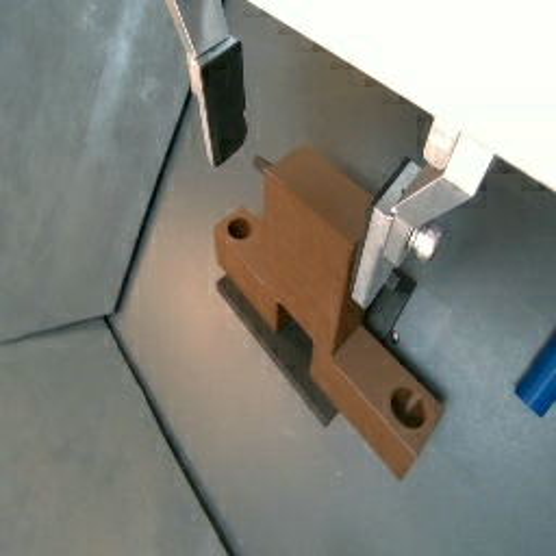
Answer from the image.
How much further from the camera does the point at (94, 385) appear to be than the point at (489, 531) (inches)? 7.1
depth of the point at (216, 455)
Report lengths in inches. 12.4
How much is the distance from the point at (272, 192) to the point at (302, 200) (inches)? 0.9
